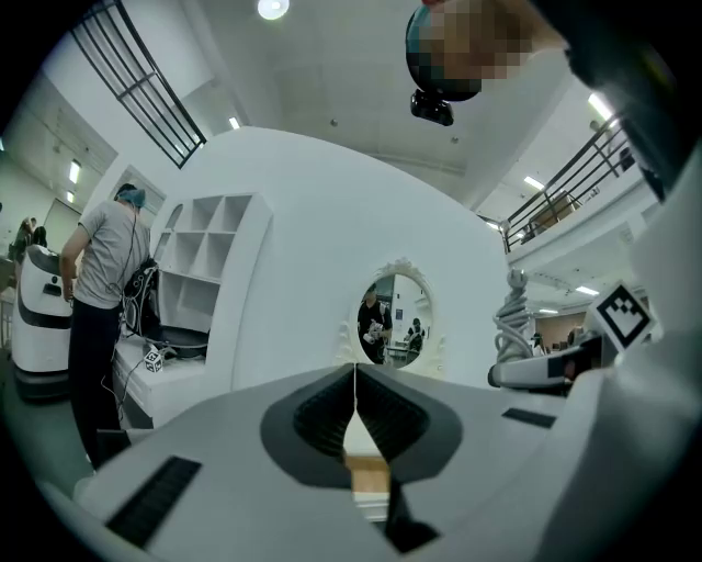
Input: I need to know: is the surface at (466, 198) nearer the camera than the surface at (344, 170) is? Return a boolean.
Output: false
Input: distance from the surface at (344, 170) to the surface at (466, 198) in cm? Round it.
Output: 529 centimeters
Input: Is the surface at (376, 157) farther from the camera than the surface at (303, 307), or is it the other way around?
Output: the surface at (376, 157)
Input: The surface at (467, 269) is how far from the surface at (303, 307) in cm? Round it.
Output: 113 centimeters
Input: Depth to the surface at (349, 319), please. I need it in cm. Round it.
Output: 91 centimeters
